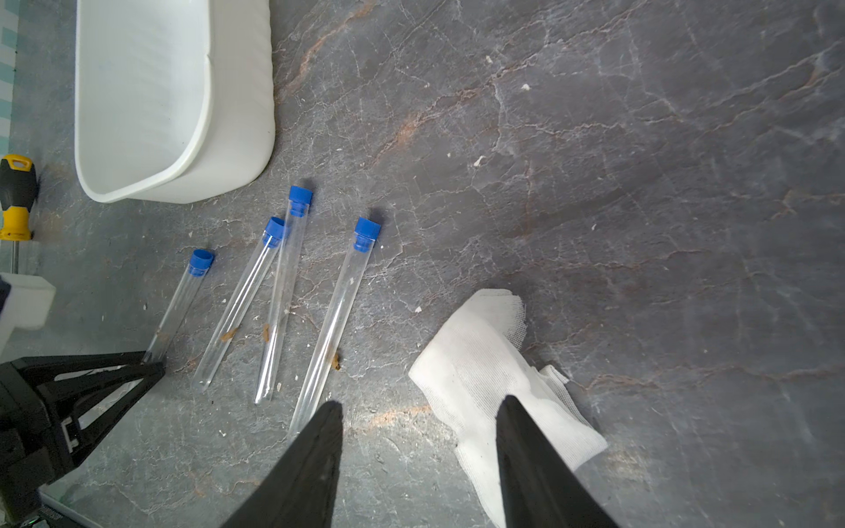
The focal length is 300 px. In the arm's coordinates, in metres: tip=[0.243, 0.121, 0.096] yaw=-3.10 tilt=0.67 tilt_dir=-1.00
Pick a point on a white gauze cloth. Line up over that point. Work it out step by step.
White gauze cloth: at (475, 348)
Going straight down, the gripper lands at: (462, 373)
Gap right in the image ≈ 0.008 m
Gap up in the image ≈ 0.014 m
Image right, in the arm's axes = (cos(yaw), sin(yaw)) = (cos(-3.10), sin(-3.10)) = (-0.999, -0.042)
Image up, in the arm's axes = (-sin(yaw), cos(yaw)) = (0.042, -0.999)
Move = gap right · image right + gap up · image up = 0.008 · (-0.999, -0.042) + 0.014 · (0.042, -0.999) = (-0.007, -0.014) m
New position = tip + move = (0.243, 0.121) + (-0.007, -0.014) = (0.236, 0.107) m
Length of the move = √((-0.007)² + (-0.014)²) = 0.016 m
Lined up already (within 0.02 m)? 0.016 < 0.02, so yes
